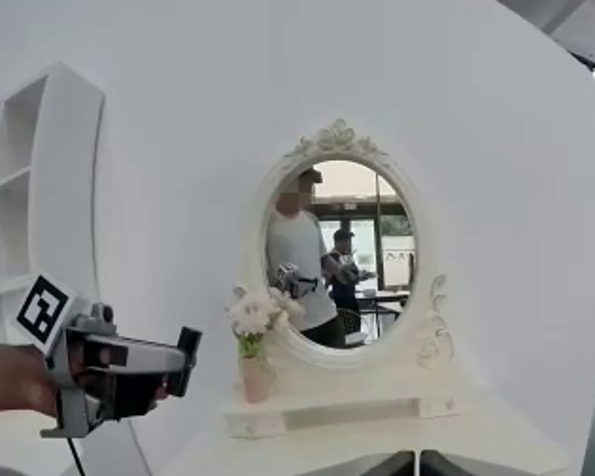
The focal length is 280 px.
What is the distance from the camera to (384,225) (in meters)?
0.845

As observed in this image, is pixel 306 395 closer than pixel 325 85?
Yes

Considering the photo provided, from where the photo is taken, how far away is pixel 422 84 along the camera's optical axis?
83.9 cm

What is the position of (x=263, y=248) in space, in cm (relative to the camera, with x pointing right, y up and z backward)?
(-9.8, -2.9, -88.4)

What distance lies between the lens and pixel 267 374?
78.8 centimetres

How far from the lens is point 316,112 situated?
0.881m

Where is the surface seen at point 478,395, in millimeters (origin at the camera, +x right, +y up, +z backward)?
(525, -472, -651)

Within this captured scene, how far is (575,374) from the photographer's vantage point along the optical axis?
635 millimetres

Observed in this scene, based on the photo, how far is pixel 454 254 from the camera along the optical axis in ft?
2.502

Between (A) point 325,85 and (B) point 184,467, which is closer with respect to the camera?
(B) point 184,467

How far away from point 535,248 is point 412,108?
0.602 meters

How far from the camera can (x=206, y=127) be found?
951 mm

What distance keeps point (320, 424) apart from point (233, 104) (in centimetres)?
97.3

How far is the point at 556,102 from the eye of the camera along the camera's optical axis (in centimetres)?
76.8

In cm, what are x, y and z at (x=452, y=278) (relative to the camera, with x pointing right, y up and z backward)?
(44.6, -10.5, -75.5)

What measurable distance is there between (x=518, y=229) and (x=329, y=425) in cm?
85.2

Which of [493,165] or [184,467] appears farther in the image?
[493,165]

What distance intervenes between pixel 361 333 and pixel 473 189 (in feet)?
1.860

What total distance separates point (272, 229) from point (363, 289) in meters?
0.320

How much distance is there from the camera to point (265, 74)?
93.1 centimetres

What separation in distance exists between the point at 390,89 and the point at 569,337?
1.066m
